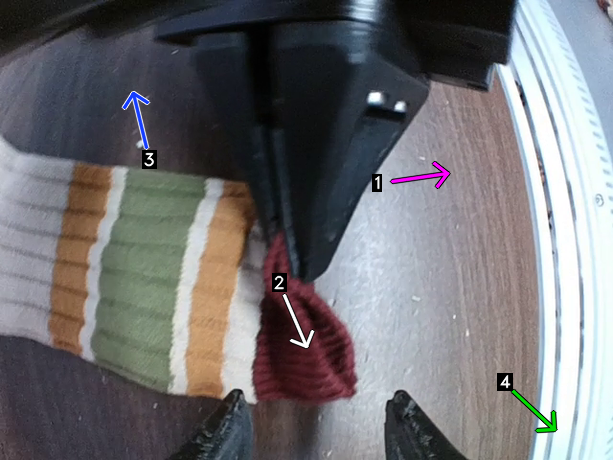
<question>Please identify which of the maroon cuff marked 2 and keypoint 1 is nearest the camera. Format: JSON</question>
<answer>{"estimate": "maroon cuff marked 2"}</answer>
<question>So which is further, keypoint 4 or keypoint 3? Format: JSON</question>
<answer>{"estimate": "keypoint 4"}</answer>
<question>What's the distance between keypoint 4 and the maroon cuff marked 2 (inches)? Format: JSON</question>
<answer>{"estimate_in": 7.3}</answer>
